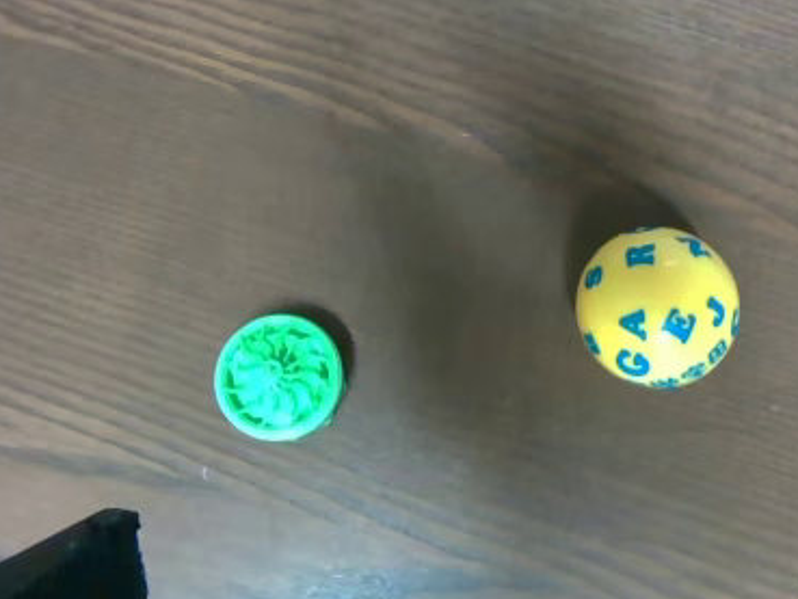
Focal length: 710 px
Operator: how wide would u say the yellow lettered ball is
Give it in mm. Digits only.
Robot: 62
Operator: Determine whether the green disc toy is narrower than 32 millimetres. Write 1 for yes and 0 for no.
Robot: 0
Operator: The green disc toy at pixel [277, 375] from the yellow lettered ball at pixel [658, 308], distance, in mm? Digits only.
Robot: 153
